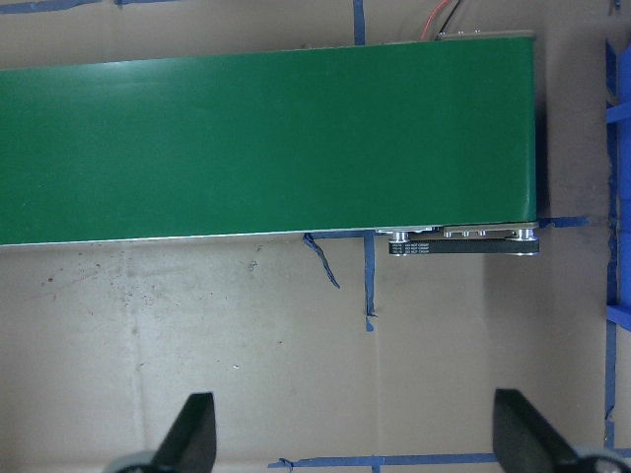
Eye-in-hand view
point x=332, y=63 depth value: 379 millimeters.
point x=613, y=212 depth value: 447 millimeters.
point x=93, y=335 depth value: 483 millimeters.
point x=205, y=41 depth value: 451 millimeters.
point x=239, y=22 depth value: 448 millimeters.
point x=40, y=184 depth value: 398 millimeters.
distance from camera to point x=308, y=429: 481 millimeters.
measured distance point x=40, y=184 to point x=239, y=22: 238 millimeters.
